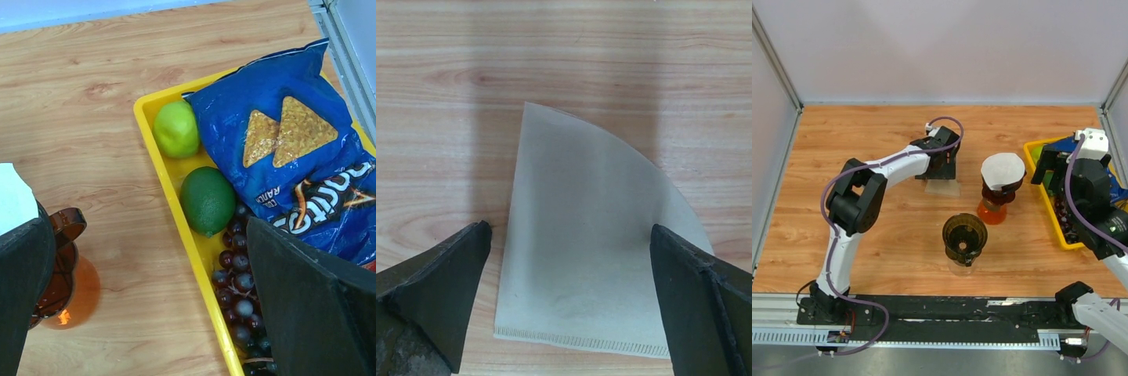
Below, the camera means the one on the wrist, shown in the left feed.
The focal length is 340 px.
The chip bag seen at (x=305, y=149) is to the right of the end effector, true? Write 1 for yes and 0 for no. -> 1
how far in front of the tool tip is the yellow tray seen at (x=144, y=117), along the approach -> 25.6 centimetres.
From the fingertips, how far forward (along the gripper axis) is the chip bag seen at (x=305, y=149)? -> 16.0 centimetres.
